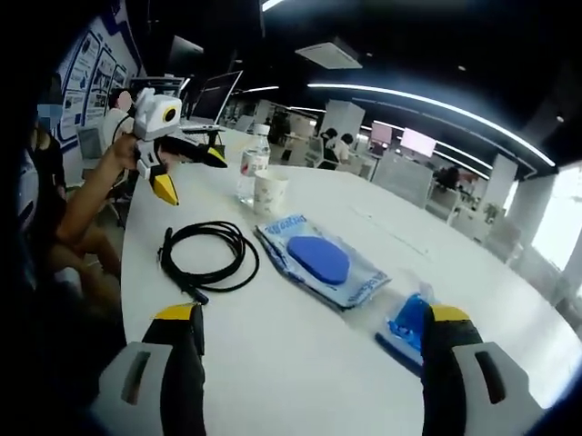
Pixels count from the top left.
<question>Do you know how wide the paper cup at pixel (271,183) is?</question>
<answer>0.059m</answer>
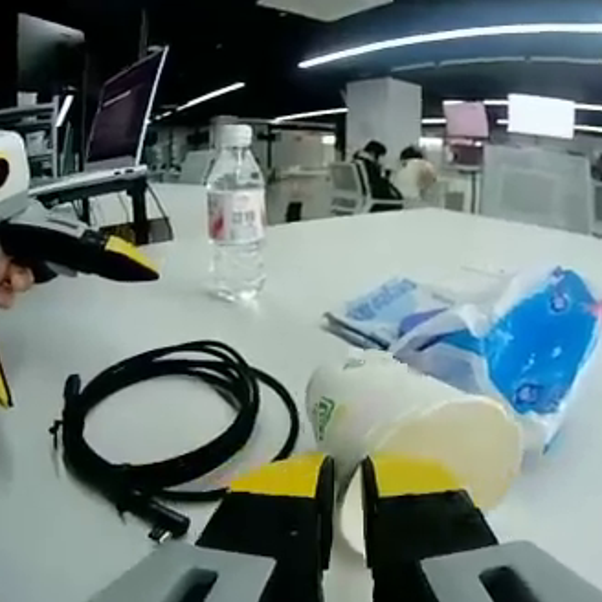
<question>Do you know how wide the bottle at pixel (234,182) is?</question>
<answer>0.057m</answer>
